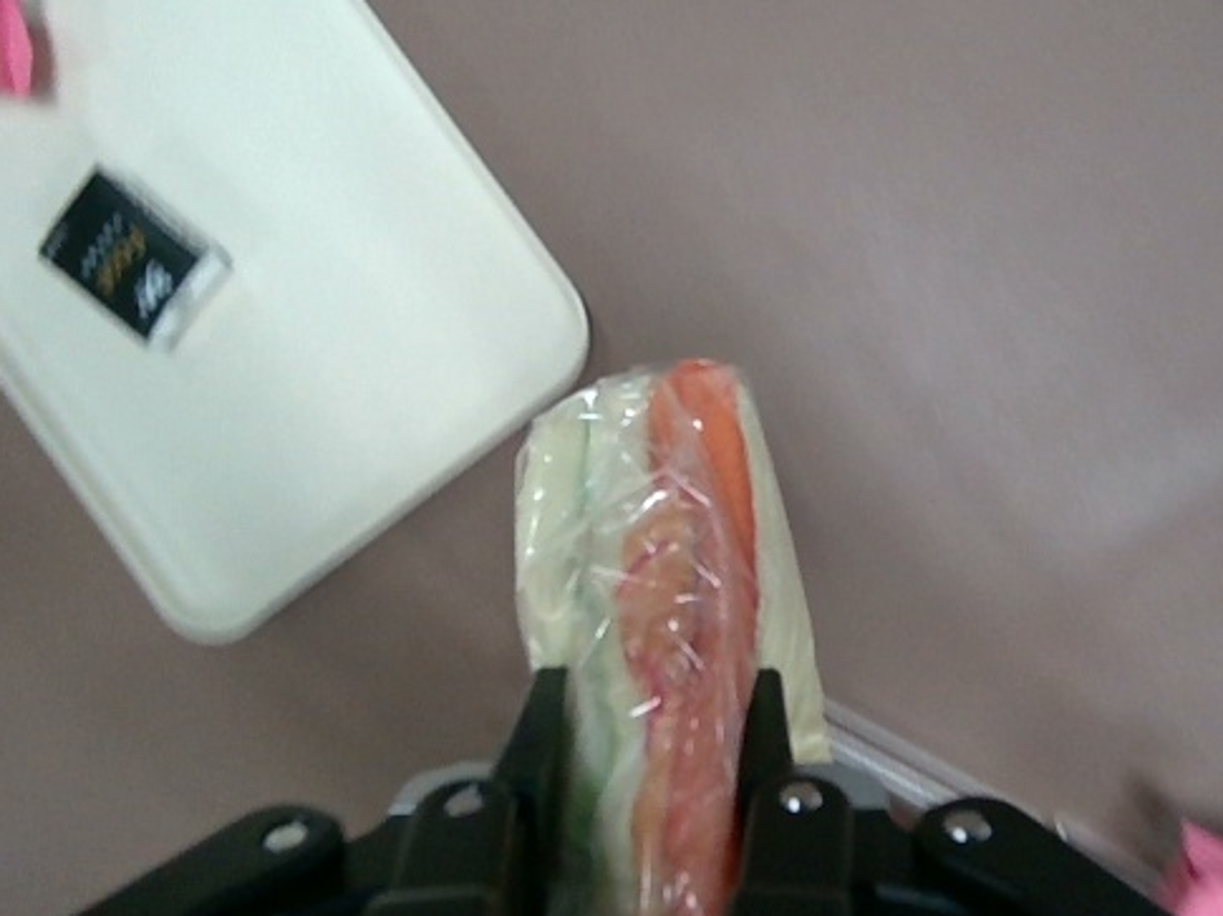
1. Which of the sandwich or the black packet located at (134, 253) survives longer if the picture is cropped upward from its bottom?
the black packet
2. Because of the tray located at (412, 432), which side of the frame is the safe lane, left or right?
right
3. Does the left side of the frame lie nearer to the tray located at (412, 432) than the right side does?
yes
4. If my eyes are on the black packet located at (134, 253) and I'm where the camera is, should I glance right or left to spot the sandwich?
right
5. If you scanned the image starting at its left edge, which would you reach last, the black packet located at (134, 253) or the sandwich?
the sandwich
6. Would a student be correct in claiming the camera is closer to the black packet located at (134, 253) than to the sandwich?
no
